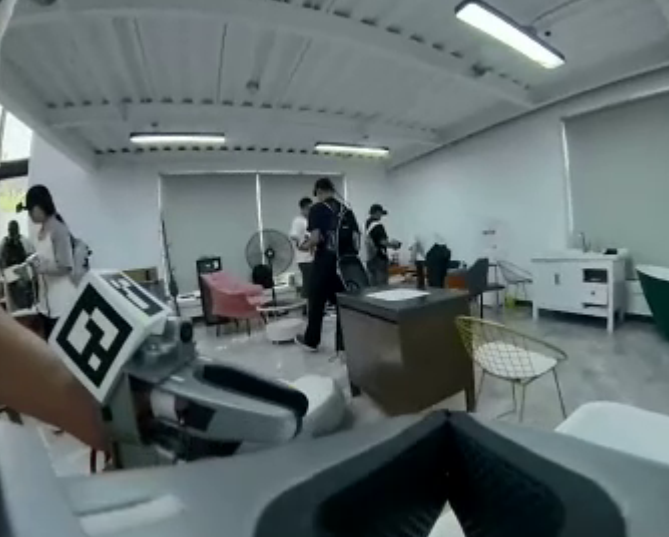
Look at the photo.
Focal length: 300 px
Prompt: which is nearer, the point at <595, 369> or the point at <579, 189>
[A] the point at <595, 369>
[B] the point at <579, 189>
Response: A

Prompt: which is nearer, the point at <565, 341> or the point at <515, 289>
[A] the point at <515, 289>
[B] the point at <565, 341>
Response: B

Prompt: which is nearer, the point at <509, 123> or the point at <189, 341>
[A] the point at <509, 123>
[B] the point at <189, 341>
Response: B

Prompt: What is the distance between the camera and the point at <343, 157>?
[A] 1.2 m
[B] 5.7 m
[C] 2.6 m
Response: B

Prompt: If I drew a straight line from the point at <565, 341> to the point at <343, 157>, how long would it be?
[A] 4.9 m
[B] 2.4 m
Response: A

